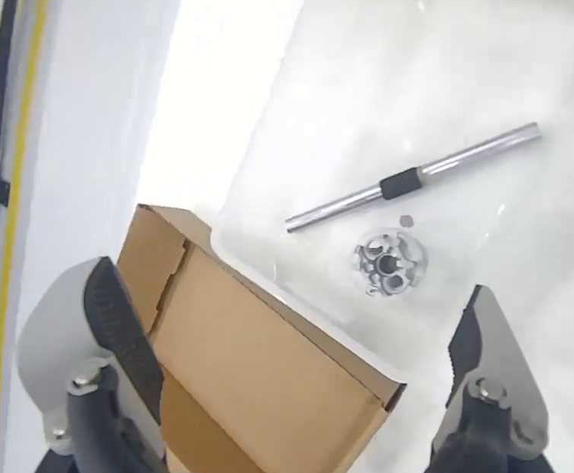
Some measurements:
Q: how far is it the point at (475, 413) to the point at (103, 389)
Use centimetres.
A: 8.4 centimetres or so.
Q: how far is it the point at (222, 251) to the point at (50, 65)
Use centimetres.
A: 137.8 centimetres or so.
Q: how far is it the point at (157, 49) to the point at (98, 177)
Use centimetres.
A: 43.0 centimetres or so.
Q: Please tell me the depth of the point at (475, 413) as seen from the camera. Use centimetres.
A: Somewhere near 8.1 centimetres.
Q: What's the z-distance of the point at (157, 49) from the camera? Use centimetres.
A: 105.6 centimetres or so.
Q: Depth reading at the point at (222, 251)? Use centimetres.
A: The point at (222, 251) sits about 30.3 centimetres away.
